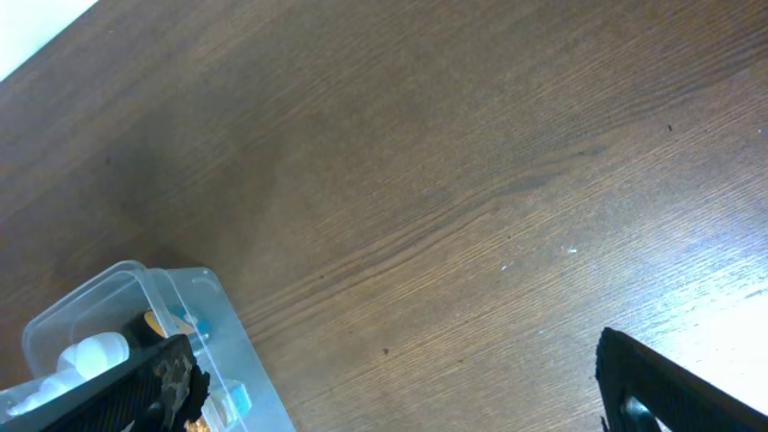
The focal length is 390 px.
the container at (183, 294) lateral displacement from the jaws:
0.167 m left
depth to the container:
0.325 m
